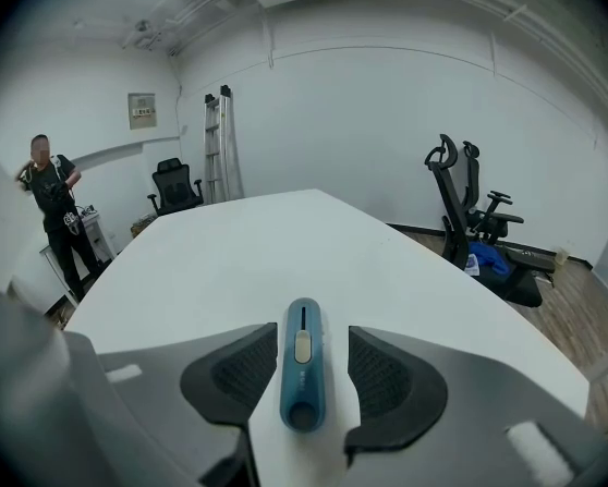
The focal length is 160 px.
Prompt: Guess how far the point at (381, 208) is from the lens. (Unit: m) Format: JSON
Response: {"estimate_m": 9.15}

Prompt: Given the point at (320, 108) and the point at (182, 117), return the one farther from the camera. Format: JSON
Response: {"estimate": "point at (182, 117)"}

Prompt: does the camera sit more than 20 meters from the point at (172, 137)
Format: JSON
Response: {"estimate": false}

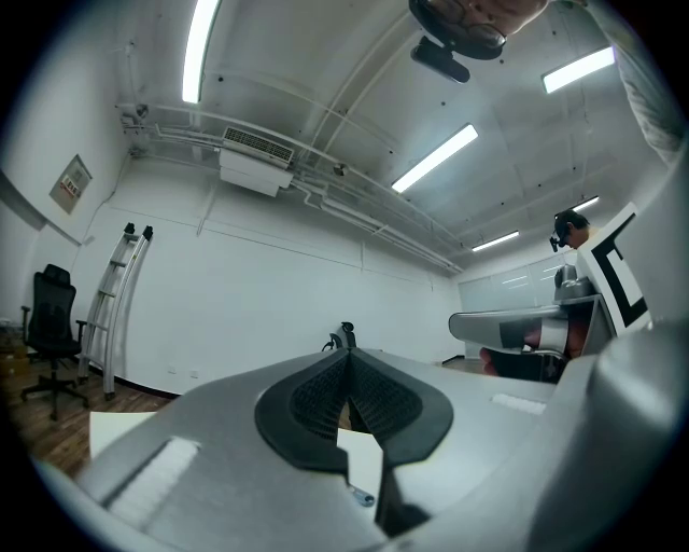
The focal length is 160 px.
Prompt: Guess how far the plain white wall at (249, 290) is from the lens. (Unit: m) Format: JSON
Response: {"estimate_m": 8.40}

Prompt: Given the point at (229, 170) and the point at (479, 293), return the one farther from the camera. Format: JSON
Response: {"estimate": "point at (479, 293)"}

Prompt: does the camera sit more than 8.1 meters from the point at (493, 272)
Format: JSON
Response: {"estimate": true}

